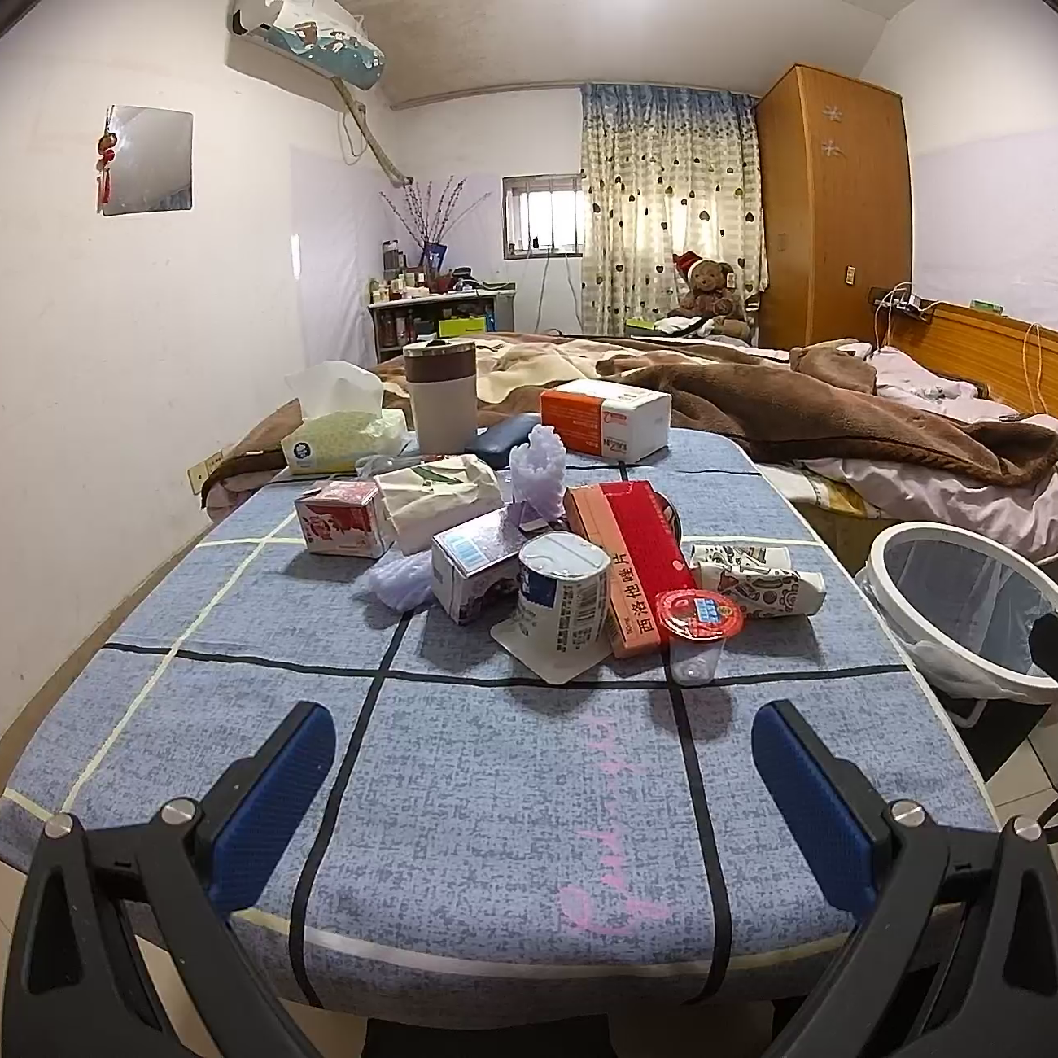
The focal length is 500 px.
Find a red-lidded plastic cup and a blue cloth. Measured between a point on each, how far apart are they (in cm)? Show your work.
Red-lidded plastic cup: at (701, 618), depth ≈ 23.8 cm
Blue cloth: at (519, 865), depth ≈ 16.8 cm
Gap across the image ≈ 12.4 cm
Depth gap = 23.8 − 16.8 = 7.0 cm
Distance = √(gap across the image² + depth gap²) = √(12.4² + 7.0²) = 14.2 cm
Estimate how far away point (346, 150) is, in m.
1.700
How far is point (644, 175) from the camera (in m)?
2.094
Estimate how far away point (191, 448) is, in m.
1.254
